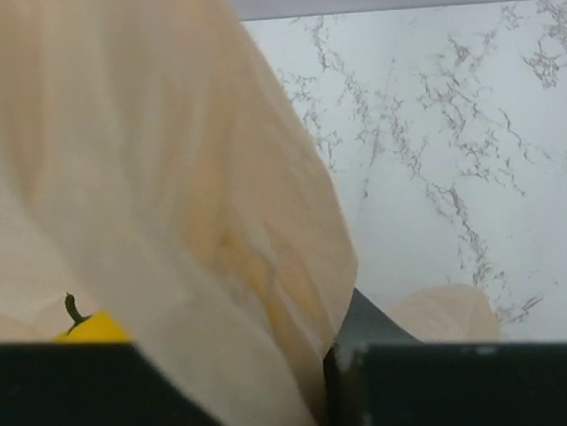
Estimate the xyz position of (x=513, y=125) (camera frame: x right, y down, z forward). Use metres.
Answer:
(0.203, -0.077, 0.411)

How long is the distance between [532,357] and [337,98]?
0.48 metres

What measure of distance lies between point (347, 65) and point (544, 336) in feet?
1.11

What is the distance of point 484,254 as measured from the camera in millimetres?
355

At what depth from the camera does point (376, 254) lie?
1.257 ft

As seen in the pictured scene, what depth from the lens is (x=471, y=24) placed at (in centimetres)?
49.9

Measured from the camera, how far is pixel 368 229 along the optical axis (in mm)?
399

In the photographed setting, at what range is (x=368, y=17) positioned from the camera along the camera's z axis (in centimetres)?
55.8

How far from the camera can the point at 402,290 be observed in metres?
0.36

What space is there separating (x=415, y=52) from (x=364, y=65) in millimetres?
55

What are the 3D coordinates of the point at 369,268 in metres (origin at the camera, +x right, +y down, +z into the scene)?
(0.068, 0.043, 0.379)

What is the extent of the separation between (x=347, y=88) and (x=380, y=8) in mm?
140

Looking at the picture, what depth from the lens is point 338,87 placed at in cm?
50.6

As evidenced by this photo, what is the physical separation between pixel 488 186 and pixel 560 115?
9.7cm

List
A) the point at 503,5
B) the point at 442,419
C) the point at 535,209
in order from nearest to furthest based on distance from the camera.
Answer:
the point at 442,419
the point at 535,209
the point at 503,5

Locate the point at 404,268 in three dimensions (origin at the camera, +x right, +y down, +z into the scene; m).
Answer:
(0.093, 0.042, 0.370)

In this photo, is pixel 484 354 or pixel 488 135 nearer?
pixel 484 354

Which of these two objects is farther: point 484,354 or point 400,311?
point 400,311

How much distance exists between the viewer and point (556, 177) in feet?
1.22

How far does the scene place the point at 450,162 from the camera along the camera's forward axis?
41.0 cm

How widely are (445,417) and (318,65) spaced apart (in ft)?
1.76

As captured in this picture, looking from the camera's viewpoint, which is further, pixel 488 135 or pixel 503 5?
pixel 503 5

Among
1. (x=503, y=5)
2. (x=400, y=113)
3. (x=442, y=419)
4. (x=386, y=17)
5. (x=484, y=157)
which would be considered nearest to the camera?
(x=442, y=419)
